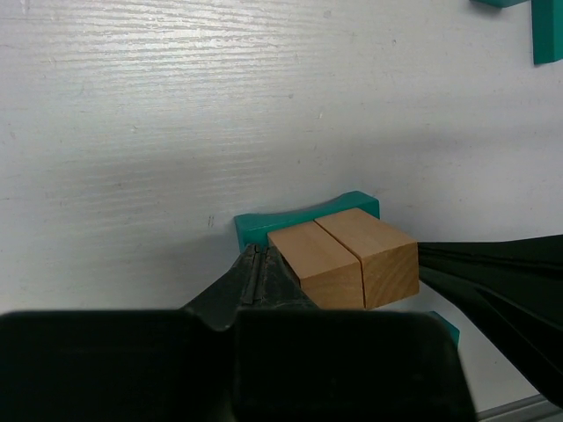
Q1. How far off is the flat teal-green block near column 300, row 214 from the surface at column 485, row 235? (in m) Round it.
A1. 0.15 m

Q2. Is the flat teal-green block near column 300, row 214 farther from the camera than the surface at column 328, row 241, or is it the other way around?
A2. The flat teal-green block near column 300, row 214

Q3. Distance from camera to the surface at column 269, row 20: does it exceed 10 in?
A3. No

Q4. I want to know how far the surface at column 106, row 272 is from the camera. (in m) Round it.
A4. 0.18 m

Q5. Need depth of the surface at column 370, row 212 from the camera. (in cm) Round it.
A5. 18 cm

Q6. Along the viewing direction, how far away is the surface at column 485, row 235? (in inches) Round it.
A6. 9 in

